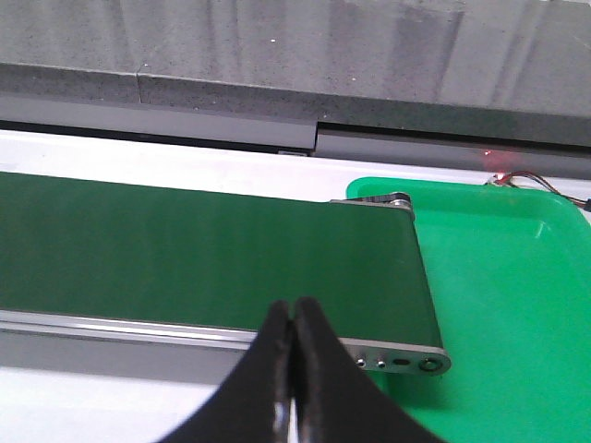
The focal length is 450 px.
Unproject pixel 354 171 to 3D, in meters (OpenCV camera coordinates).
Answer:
(0.081, -0.052, 0.594)

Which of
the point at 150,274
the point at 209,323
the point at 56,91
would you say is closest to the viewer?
the point at 209,323

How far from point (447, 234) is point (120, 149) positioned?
416 millimetres

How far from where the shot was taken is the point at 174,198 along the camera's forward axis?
0.410 metres

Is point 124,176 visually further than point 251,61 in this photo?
No

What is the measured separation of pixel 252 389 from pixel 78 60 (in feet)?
1.947

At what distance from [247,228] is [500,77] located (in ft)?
1.496

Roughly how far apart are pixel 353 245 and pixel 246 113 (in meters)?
0.271

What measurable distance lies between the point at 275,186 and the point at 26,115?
13.45 inches

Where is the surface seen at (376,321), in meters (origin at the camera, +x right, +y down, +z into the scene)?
(0.059, 0.078, 0.322)

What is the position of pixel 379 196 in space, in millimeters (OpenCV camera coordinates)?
(85, -14, 443)

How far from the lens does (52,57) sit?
56.3cm

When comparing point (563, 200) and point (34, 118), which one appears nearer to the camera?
point (563, 200)

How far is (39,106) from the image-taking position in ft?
1.925

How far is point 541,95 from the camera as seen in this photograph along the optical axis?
1.955 ft

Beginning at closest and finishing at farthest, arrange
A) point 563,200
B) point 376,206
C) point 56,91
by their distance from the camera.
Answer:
point 376,206, point 563,200, point 56,91

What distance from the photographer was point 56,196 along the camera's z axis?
15.66 inches

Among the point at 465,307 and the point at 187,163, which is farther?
the point at 187,163

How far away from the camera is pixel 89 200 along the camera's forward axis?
39.7 cm

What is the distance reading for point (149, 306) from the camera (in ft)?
1.040

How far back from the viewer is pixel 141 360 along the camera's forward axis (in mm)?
347

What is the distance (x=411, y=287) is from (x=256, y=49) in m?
0.437

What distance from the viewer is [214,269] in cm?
34.9
